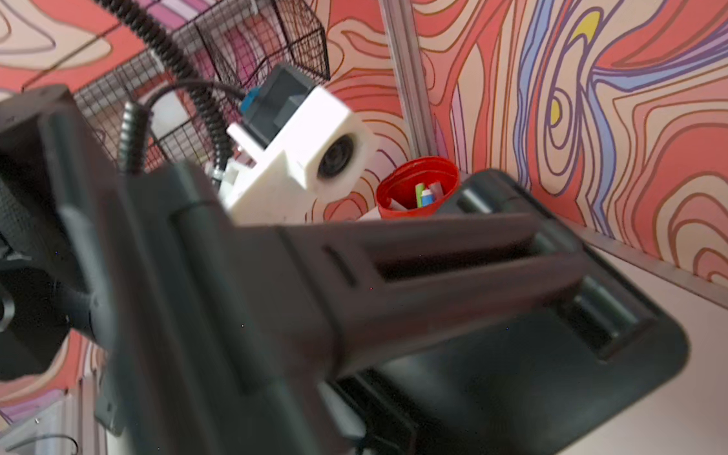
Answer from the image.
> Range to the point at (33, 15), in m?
0.516 metres
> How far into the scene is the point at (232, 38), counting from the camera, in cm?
64.6 centimetres
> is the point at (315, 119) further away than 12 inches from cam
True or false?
false
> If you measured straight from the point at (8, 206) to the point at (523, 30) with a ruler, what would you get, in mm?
619 millimetres
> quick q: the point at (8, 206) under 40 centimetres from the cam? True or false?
true
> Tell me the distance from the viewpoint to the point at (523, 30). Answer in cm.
63.2 centimetres
